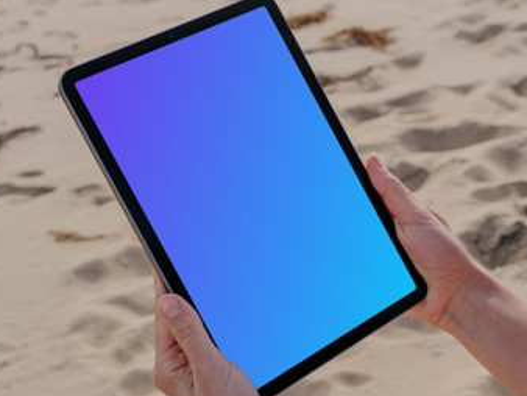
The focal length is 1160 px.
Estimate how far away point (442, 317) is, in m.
0.846
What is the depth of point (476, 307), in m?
0.832
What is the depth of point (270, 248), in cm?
77.8
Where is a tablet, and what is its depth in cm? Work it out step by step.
Location: (247, 189)
Opposite edges: (147, 39), (346, 345)
Span in the image = √((346 - 147)² + (345 - 39)²) = 365 px
Actual span ≈ 24.3 cm
Depth = focal length × actual span / span in the image = 1160 × 24.3 / 365 = 77.2 cm
